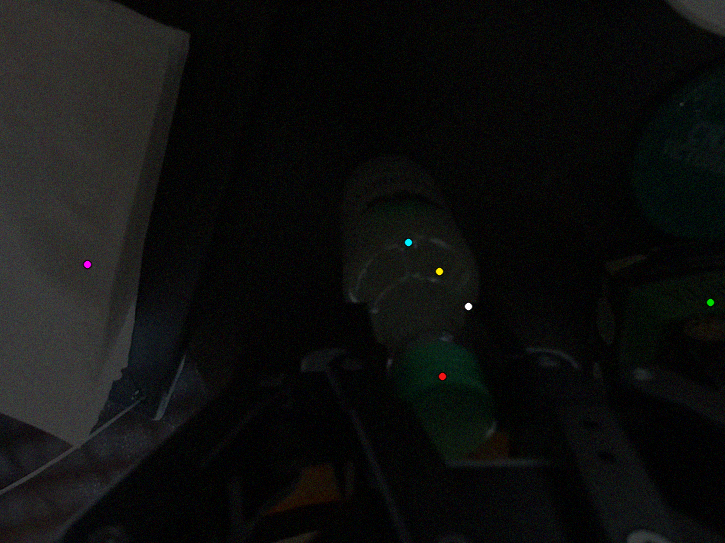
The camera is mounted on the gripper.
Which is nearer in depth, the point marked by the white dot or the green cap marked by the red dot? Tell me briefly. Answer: It looks like the green cap marked by the red dot is nearer.
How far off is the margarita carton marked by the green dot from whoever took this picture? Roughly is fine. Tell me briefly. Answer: Roughly 25 centimetres.
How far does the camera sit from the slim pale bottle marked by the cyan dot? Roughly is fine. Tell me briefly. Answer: Depth: 19 centimetres.
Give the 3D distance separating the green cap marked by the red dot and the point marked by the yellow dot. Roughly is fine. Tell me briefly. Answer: Straight line: 5 centimetres.
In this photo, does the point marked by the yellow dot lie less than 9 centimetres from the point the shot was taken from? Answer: No.
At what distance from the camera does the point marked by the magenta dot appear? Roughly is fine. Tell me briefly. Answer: It's roughly 20 centimetres from the lens.
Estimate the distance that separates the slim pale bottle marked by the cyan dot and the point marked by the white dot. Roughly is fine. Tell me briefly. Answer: Close to 3 centimetres.
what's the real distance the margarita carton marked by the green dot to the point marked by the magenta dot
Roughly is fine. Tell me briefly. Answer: Approximately 26 centimetres.
